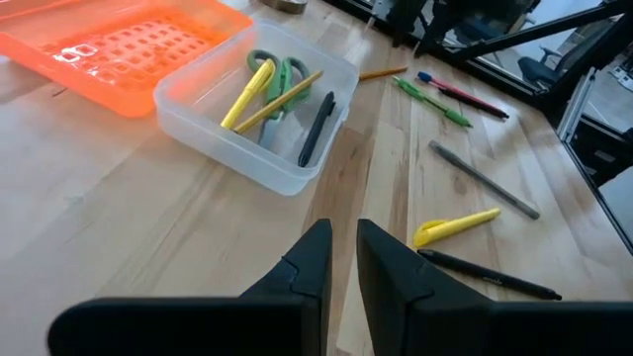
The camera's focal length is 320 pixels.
> Say how the jaws should travel, in their own frame, to arrive at the black pen at [499, 281]. Give it in inches. Leave out the unit. Use signs: + is right and up and forward.
(5.7, -4.7, 5.2)
> Would you need to slide right to line up with the yellow pencil at [273, 105]?
No.
> To grab the yellow marker at [438, 228], do I steer left or right?
right
> How far in the gripper's pointing direction does the yellow pencil at [273, 105] lie beyond the fingertips (inches)? Leave out the unit.
8.3
> Compute the distance along the gripper's forward axis from the finger tips to the yellow marker at [438, 228]. Give it in inches. Leave out the unit.
6.1
